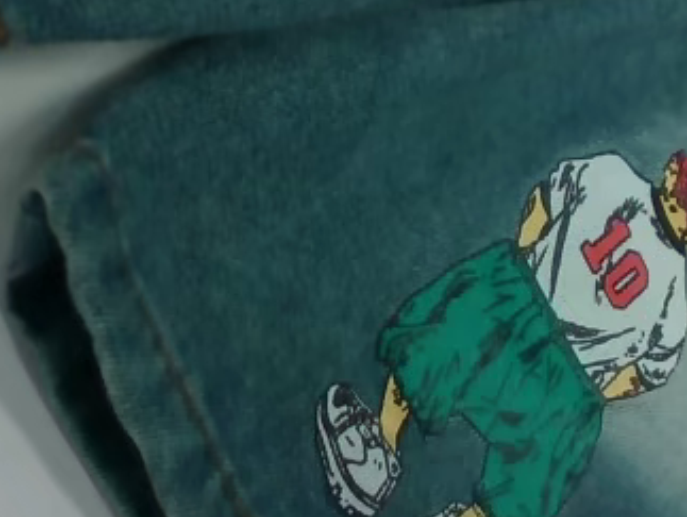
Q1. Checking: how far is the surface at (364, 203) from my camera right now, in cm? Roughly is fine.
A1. 26 cm

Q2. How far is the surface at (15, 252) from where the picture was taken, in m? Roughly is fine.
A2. 0.20 m

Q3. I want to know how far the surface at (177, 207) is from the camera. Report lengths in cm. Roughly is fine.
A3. 22 cm

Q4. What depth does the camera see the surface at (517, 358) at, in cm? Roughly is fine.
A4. 28 cm

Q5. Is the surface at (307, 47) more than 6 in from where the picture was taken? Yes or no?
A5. yes

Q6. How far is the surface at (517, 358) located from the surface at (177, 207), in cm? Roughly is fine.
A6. 9 cm

